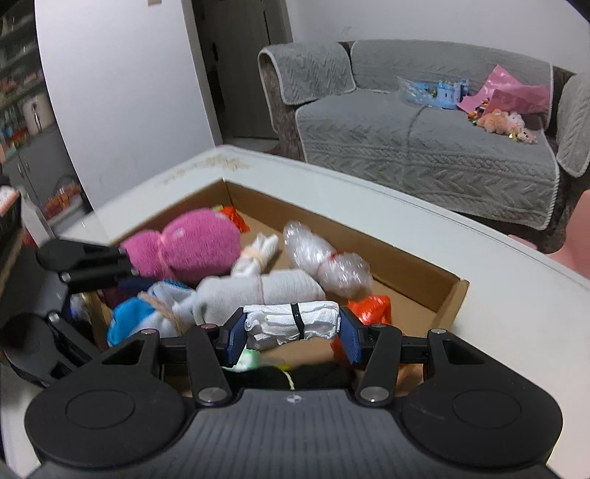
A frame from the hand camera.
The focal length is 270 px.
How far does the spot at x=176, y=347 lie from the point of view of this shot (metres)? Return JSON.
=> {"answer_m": 0.085}
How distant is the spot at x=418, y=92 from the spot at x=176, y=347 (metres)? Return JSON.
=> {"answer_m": 1.315}
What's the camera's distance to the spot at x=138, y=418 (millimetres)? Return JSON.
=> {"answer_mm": 42}
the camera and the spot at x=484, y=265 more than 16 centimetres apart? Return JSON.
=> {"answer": true}
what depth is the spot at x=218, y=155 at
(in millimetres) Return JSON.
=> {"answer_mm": 599}
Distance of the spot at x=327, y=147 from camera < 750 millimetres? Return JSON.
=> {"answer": false}
